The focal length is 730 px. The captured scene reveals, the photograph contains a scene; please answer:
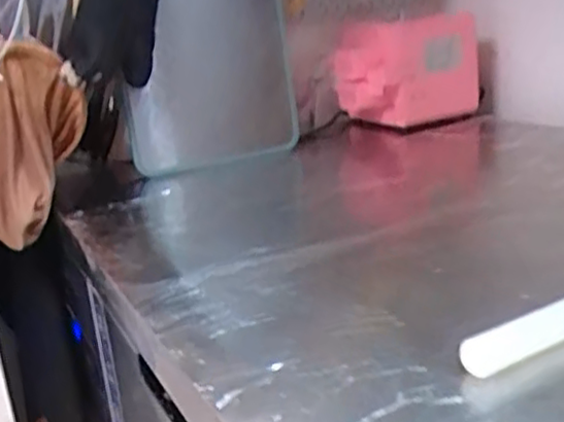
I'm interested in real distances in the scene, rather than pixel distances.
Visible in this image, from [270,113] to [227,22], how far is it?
7.79 inches

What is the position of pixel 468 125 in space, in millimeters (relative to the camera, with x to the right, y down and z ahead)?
(332, -153, 1319)

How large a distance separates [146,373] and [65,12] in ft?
2.713

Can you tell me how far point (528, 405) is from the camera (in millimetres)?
472

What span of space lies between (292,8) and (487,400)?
41.59 inches

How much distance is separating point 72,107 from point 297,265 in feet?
1.839

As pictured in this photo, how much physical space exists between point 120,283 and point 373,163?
0.707 metres

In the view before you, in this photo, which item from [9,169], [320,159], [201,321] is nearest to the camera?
[201,321]

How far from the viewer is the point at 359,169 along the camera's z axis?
1.375 meters

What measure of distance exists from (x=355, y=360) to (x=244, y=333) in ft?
0.352

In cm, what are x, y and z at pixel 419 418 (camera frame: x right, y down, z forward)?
(8.6, 13.0, 46.2)

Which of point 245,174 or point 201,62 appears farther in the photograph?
point 201,62

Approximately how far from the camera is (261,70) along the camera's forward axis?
1383 millimetres

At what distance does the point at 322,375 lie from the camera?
0.527 m

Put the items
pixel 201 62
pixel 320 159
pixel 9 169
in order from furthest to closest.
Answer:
1. pixel 201 62
2. pixel 320 159
3. pixel 9 169

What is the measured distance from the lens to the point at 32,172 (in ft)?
3.602

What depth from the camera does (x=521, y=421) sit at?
45.2cm

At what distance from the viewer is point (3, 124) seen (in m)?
1.118

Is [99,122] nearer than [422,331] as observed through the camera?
No

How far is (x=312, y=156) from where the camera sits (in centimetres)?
132.0

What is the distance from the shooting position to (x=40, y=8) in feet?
4.245

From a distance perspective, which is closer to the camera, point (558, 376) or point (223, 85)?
point (558, 376)

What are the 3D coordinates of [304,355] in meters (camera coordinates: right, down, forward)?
(0.018, 0.112, 0.567)
